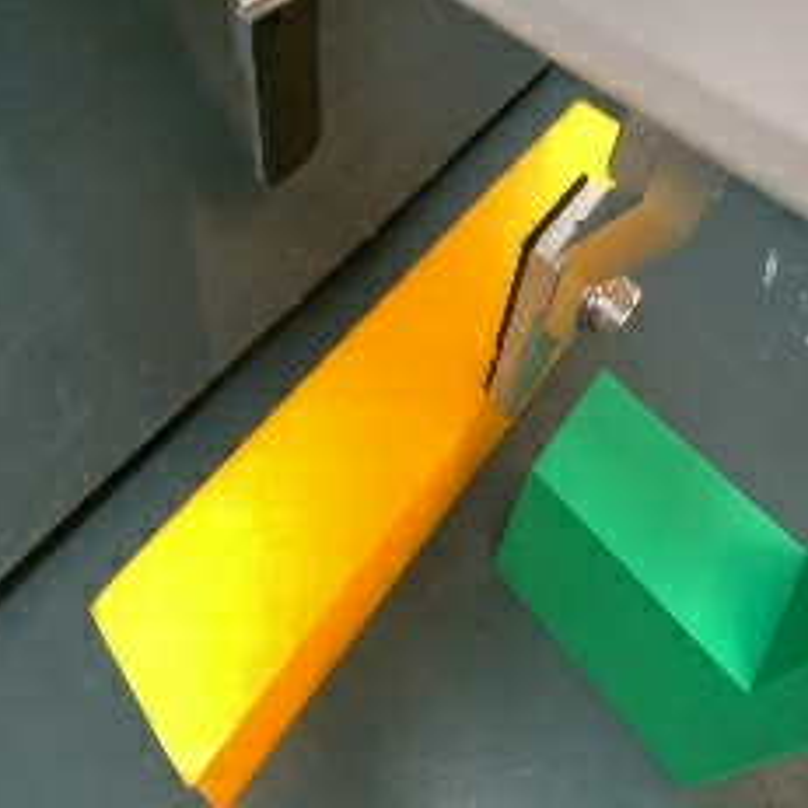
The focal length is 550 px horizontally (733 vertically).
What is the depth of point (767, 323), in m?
0.201
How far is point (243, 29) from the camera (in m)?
0.126
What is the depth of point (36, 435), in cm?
15.0
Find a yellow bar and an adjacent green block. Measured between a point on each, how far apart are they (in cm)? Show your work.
Yellow bar: pixel (239, 610), depth: about 11.6 cm
Adjacent green block: pixel (676, 596), depth: about 11.0 cm
Gap in the image plane: about 9.0 cm
Depth gap = 11.6 - 11.0 = 0.6 cm
Distance = sqrt(gap in the image plane^2 + depth gap^2) = sqrt(9.0^2 + 0.6^2) = 9.0 cm
